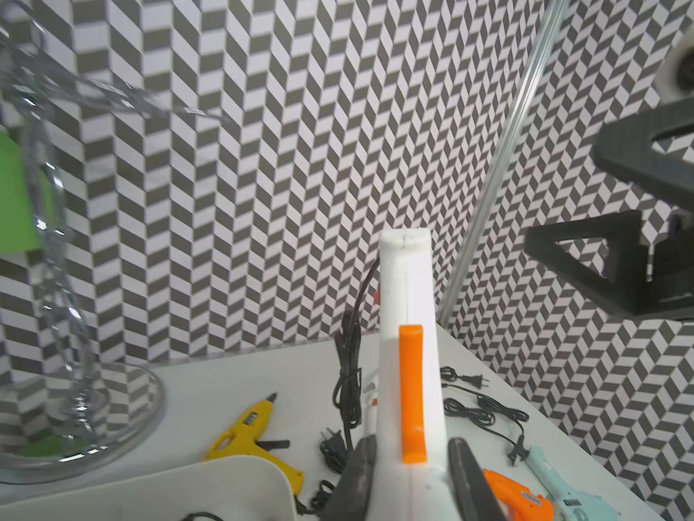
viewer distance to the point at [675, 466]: 40.5 cm
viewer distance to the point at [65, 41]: 34.7 cm
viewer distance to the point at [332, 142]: 51.5 cm
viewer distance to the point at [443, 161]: 64.8 cm
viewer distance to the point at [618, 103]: 49.4 cm
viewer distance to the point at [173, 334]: 51.2 cm
